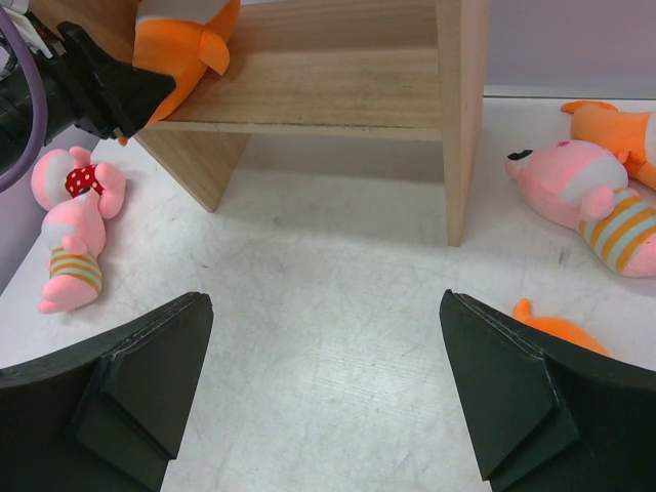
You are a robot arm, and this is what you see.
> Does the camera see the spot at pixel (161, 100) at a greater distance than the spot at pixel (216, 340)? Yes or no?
No.
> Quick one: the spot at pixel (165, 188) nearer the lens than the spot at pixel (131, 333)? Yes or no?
No.
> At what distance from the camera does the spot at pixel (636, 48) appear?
0.517 m.
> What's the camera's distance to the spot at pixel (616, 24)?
0.498 m.
